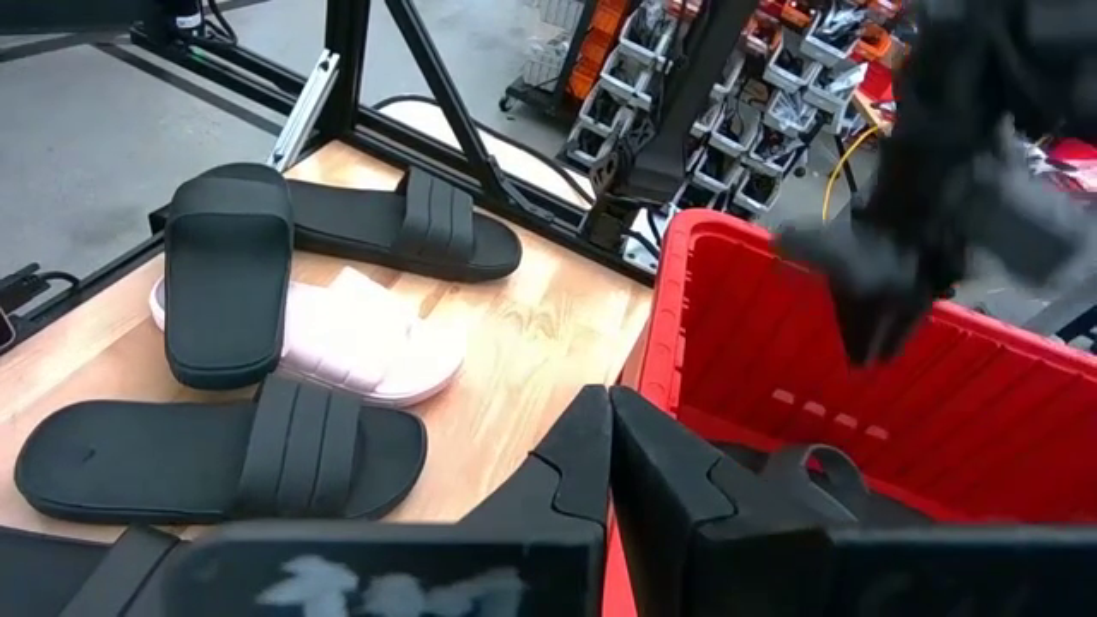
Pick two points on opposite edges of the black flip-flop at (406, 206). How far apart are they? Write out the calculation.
True size ≈ 10.7 cm
Edge pixels: (394, 267), (415, 168)
Size in pixels = sqrt((415 - 394)^2 + (267 - 168)^2) = 101 px
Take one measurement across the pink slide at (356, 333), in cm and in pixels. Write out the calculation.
True size ≈ 14.7 cm
Edge pixels: (286, 309), (458, 369)
Size in pixels = sqrt((458 - 286)^2 + (369 - 309)^2) = 182 px
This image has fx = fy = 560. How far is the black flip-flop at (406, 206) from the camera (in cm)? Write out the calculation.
Depth = focal length * true size / size in pixels = 560 * 10.7 / 101 = 59.3 cm
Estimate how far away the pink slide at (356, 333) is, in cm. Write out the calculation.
Depth = focal length * true size / size in pixels = 560 * 14.7 / 182 = 45.2 cm
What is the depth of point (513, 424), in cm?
49.1
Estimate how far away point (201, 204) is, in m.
0.435
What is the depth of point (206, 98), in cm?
214.2
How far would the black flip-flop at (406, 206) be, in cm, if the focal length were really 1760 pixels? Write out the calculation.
Depth = focal length * true size / size in pixels = 1760 * 10.7 / 101 = 186.5 cm
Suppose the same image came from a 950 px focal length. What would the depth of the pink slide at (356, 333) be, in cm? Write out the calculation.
Depth = focal length * true size / size in pixels = 950 * 14.7 / 182 = 76.7 cm
